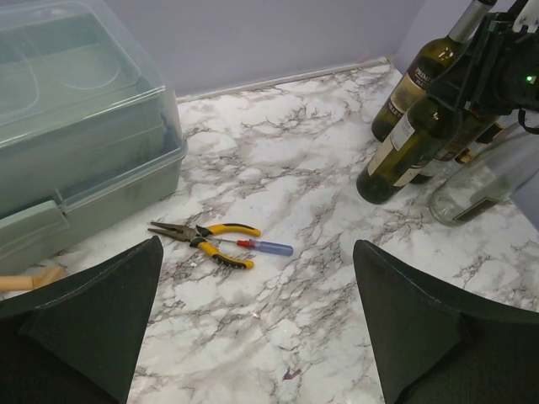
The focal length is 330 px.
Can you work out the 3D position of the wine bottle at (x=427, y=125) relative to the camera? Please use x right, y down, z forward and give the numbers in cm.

(21.1, -10.9, 44.5)

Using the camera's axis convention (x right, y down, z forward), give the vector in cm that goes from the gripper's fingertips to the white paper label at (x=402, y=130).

(19.6, -12.8, 32.6)

